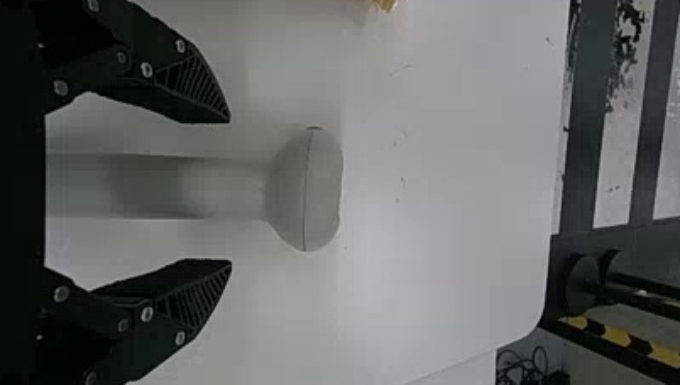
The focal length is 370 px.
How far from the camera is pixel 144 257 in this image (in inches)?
8.25

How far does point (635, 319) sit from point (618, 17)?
155.3 cm

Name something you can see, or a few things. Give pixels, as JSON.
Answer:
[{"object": "scanner", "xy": [305, 191]}]

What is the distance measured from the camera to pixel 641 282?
1.948 m

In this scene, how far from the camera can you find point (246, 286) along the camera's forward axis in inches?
9.45

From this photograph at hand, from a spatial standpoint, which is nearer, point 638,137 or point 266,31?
point 266,31

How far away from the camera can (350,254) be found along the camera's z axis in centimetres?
27.6

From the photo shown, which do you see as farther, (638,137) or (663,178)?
(663,178)

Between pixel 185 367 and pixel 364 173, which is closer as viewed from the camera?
pixel 185 367

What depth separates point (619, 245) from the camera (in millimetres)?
2099

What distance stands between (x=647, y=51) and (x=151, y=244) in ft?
8.840

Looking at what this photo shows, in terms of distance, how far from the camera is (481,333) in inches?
14.27

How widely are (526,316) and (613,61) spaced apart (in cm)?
204.3

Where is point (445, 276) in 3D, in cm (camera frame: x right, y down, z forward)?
(9.5, 7.6, 32.9)

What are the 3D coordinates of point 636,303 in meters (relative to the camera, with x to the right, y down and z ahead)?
(1.364, 0.510, 1.630)

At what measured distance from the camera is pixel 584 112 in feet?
5.740

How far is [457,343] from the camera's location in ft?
1.139

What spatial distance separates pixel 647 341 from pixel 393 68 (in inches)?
81.76
